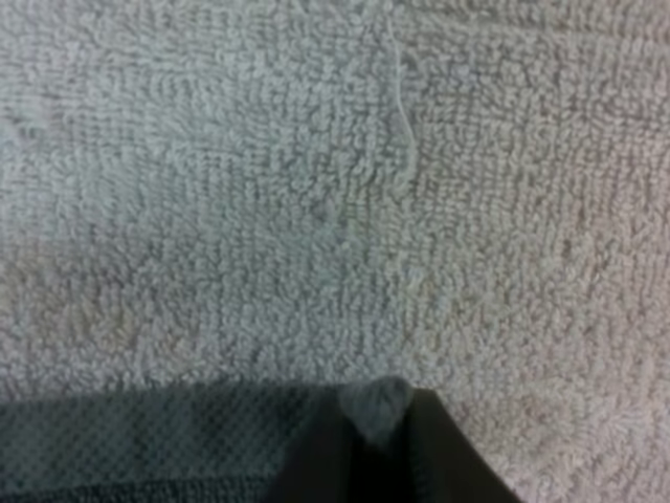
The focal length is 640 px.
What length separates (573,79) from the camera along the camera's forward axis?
122 millimetres

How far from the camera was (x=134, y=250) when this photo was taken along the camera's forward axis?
0.407ft

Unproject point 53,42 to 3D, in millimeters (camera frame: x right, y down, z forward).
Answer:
(-51, -39, 114)

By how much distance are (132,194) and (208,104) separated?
0.02 metres

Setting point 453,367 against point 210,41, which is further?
point 453,367

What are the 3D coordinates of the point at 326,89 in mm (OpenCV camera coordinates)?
(-3, -32, 118)

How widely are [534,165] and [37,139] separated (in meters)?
0.09

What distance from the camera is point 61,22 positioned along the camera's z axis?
0.11m

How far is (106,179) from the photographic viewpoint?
12.1 cm

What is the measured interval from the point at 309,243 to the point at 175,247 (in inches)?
1.03

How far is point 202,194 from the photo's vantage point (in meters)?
0.12

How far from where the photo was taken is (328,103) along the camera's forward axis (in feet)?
0.39

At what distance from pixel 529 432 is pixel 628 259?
43mm

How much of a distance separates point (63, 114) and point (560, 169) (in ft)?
0.31

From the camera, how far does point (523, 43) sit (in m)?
0.12

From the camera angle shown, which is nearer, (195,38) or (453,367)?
(195,38)

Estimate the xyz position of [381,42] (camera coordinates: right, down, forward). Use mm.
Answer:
(7, -40, 118)

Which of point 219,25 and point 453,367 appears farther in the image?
point 453,367

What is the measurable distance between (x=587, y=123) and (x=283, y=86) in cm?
5.9

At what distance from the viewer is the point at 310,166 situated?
121 millimetres

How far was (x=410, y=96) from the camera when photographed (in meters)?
0.12
